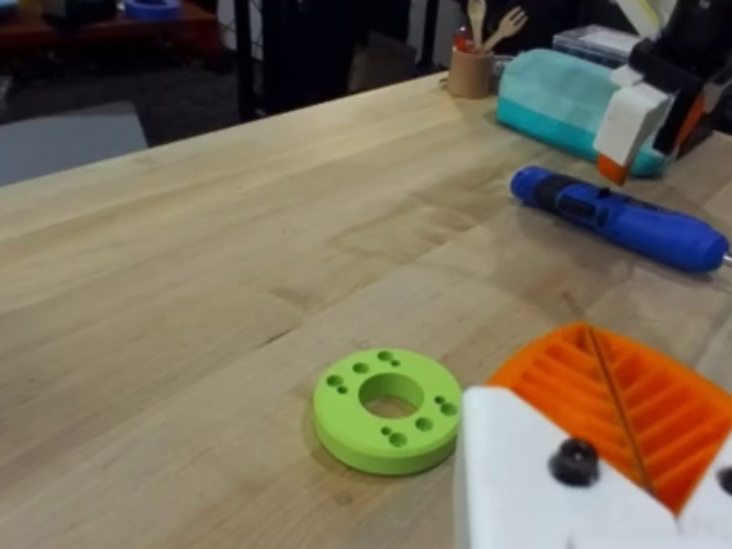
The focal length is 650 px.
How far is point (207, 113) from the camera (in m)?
2.362
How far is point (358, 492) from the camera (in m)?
0.332
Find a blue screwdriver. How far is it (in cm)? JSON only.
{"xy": [624, 220], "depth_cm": 54.7}
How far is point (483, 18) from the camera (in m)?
0.833
